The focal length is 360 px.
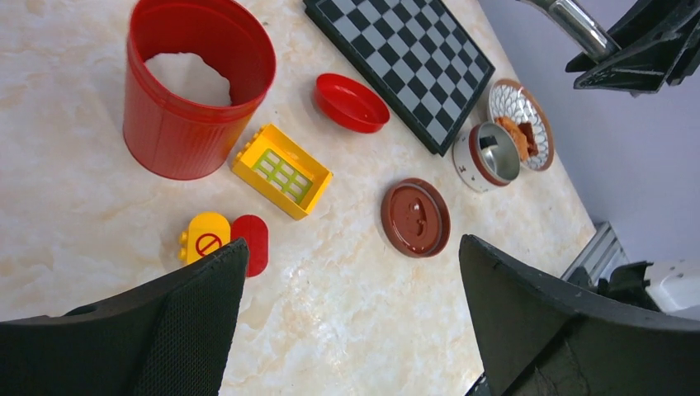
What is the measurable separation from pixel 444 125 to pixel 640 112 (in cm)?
48.3

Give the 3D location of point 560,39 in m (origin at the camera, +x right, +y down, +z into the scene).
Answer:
(0.469, -0.365, 0.810)

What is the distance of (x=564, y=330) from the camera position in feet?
0.249

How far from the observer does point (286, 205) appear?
1.338 feet

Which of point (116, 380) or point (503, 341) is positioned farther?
point (503, 341)

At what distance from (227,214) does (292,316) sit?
0.132 metres

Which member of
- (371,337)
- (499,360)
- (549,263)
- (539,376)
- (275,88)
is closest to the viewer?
(539,376)

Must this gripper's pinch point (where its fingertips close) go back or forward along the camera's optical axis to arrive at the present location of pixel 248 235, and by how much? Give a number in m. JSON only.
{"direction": "forward", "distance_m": 0.210}

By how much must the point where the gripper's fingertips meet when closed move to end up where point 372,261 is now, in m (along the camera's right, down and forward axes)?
(0.022, 0.063, 0.319)

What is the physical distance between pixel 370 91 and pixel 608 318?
1.615ft

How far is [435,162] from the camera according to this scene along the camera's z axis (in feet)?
1.938

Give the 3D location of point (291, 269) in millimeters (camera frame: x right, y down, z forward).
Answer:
(-73, 81, 406)

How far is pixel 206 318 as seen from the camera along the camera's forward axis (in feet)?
0.346

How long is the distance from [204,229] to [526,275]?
1.002ft

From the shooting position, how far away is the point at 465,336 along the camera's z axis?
51.6 centimetres

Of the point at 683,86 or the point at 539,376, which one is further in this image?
the point at 683,86

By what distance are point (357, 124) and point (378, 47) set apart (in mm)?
195

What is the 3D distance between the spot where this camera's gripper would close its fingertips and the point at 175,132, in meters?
0.203

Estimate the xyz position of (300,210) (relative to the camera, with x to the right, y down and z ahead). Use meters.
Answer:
(-0.062, 0.014, 0.403)

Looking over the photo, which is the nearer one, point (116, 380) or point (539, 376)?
point (116, 380)

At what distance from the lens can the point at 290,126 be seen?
0.460m

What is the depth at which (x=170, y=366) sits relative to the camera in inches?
3.33

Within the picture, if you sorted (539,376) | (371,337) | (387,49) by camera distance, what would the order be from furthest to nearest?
1. (387,49)
2. (371,337)
3. (539,376)

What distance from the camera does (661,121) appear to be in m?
0.728

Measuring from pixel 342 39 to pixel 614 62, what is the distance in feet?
1.132

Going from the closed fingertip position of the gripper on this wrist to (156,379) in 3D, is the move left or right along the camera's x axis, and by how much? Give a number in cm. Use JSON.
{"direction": "left", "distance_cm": 4.4}

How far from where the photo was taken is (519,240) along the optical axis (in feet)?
2.150
